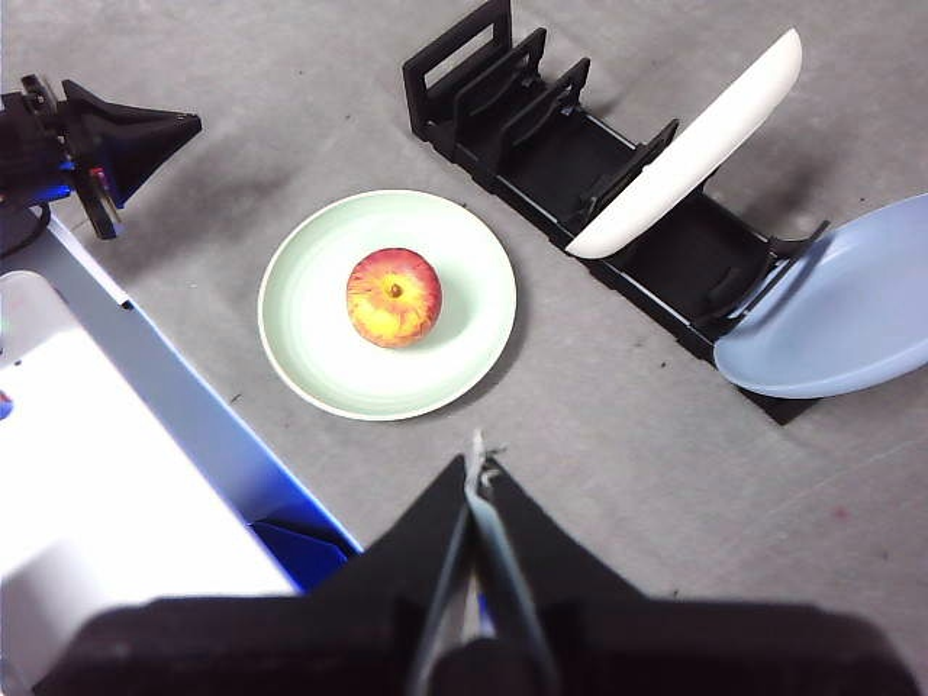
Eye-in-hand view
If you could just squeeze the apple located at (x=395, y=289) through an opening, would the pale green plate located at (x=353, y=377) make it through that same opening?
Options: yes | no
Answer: no
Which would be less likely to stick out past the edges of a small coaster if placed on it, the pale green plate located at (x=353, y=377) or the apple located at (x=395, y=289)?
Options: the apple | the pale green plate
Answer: the apple
